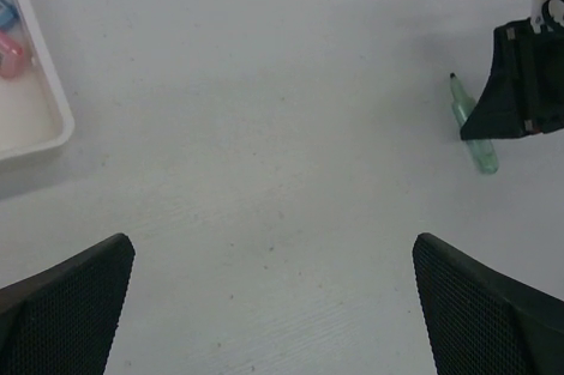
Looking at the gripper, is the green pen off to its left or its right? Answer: Right.
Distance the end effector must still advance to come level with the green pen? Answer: Approximately 10.8 inches.
